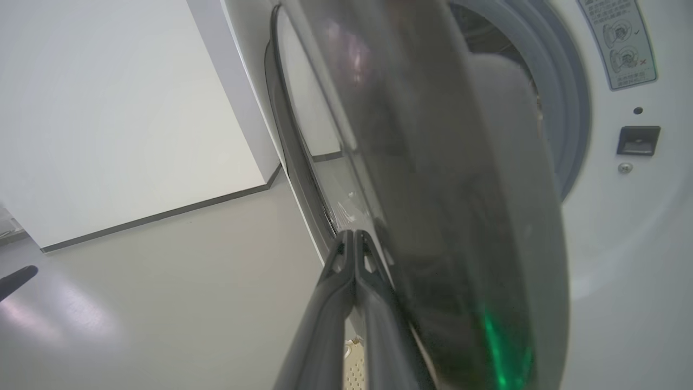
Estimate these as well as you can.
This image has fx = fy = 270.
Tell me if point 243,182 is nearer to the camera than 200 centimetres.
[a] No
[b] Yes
[b] Yes
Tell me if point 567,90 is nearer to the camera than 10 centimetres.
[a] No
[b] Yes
[a] No
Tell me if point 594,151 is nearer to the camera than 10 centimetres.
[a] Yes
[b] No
[b] No
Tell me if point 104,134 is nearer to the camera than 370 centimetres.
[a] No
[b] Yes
[b] Yes
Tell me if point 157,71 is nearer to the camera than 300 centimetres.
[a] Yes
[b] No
[a] Yes
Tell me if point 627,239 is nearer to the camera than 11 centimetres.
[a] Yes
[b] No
[b] No
